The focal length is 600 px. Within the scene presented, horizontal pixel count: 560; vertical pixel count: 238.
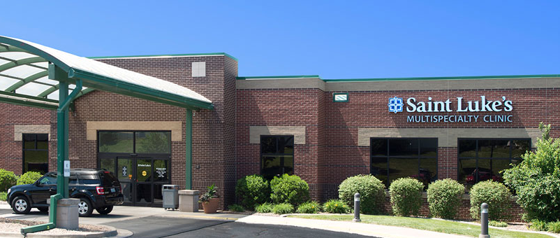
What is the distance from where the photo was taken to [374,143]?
23278 millimetres

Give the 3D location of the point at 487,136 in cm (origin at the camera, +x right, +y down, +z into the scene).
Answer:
(750, 63, 2245)

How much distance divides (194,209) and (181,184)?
1.61 m

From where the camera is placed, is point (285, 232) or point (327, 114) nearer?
point (285, 232)

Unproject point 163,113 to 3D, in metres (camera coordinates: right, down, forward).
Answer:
(-4.53, -0.23, 22.90)

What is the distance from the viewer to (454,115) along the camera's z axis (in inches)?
893

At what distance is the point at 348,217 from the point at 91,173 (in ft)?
27.9

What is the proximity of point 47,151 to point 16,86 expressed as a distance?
7.45 meters

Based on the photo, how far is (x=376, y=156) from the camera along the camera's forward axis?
2320 cm

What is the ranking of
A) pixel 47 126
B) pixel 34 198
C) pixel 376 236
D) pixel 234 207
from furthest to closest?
pixel 47 126
pixel 234 207
pixel 34 198
pixel 376 236

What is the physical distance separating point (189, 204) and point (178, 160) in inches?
81.9

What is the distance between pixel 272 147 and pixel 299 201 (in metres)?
2.41

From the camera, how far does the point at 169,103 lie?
69.3ft

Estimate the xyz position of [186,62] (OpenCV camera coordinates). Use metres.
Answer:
(-3.62, -2.16, 22.84)

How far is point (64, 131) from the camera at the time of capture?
1450cm

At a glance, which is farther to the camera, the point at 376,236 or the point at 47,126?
the point at 47,126

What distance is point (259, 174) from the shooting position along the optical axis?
911 inches

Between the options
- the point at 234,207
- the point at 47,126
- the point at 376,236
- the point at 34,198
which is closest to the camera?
the point at 376,236

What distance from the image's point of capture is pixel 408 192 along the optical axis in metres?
21.7

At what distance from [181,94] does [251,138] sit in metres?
4.11

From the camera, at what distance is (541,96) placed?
72.9ft

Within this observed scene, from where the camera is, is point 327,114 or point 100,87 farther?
point 327,114

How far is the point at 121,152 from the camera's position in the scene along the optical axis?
2296cm
